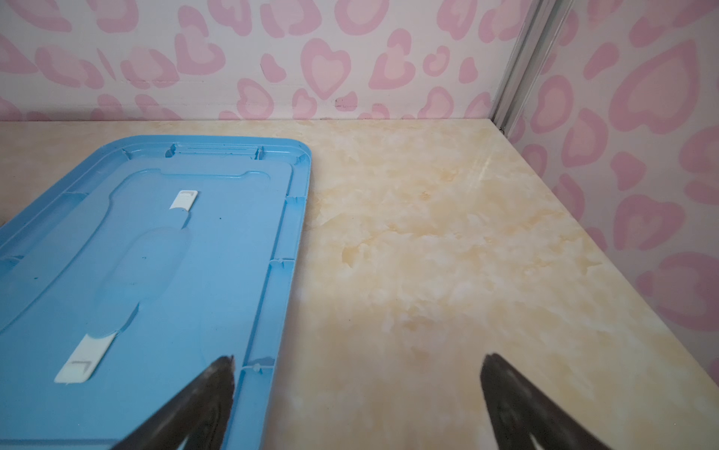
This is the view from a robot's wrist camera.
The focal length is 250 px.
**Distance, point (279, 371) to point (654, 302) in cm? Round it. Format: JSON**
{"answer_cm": 35}

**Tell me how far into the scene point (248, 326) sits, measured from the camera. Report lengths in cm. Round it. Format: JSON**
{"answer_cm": 18}

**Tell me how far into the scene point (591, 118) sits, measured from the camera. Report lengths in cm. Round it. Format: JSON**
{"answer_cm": 30}

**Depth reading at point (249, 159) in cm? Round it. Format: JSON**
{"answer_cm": 30}

